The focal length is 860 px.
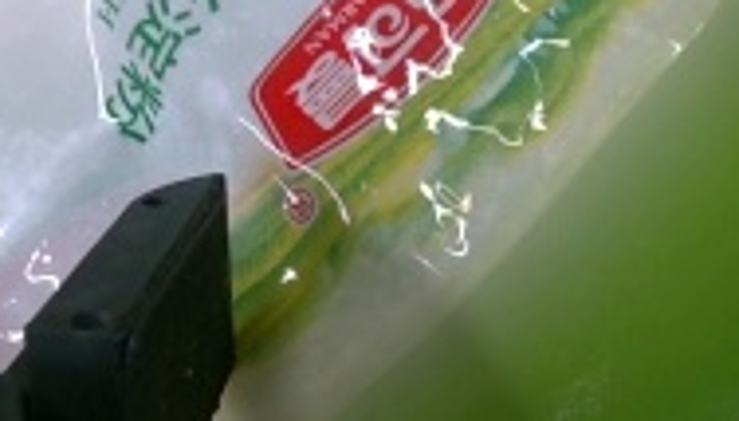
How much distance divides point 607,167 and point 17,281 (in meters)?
0.085

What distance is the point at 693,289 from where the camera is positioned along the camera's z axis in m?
0.096

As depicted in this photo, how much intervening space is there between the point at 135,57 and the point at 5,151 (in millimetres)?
28

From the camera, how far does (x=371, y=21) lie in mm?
118

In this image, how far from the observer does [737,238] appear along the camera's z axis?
0.091 meters

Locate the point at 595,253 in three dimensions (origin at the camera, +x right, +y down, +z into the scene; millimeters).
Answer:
(26, 5, 98)

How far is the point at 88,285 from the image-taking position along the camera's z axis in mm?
76

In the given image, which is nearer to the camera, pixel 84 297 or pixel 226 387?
pixel 84 297

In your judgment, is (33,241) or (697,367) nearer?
(697,367)

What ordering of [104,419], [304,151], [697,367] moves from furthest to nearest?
[304,151] > [697,367] > [104,419]

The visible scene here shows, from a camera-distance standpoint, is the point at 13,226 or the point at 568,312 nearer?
the point at 568,312

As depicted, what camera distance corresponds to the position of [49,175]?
0.417 ft

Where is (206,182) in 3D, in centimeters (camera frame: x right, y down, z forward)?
(-1.8, -0.3, 9.3)

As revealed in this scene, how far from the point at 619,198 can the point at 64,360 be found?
6.2cm

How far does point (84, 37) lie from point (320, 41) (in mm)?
33

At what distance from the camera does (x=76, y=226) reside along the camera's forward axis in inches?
4.89

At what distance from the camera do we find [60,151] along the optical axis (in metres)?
0.126

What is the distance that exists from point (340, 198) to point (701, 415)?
0.173 ft

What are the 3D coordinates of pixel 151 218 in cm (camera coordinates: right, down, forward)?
(-2.2, 0.1, 8.7)

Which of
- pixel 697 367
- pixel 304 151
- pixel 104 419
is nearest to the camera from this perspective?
pixel 104 419

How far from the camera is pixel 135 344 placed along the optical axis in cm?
6.9

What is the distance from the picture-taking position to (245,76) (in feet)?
0.405
